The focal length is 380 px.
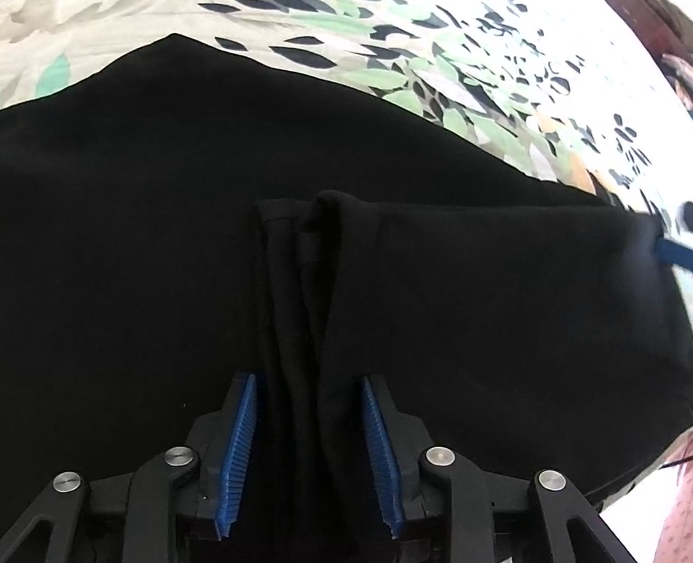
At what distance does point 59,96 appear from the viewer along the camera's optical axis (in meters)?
0.12

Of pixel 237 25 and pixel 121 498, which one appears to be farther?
pixel 237 25

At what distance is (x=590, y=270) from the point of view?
17.5 centimetres

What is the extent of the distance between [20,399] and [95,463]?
34 mm

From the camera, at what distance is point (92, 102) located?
0.403 feet

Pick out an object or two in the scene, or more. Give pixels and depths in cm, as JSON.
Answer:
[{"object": "black fabric", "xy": [303, 311], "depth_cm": 12.2}, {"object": "leaf-print cover", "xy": [310, 4], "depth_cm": 23.5}]

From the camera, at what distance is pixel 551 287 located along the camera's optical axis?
0.527 feet

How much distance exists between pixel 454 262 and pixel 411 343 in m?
0.04

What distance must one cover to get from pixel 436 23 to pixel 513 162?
17.0cm

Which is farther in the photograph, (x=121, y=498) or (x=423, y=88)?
(x=423, y=88)

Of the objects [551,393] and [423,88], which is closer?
[551,393]

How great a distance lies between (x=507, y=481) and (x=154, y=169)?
5.83 inches

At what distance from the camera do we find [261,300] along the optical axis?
0.397 ft

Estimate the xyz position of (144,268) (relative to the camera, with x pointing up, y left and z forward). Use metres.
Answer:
(0.005, 0.066, 0.113)

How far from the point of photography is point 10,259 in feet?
0.32

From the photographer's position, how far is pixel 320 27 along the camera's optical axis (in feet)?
0.73

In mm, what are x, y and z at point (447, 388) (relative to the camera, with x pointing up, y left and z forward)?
(-39, -37, 131)

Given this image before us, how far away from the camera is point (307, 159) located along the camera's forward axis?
0.14m
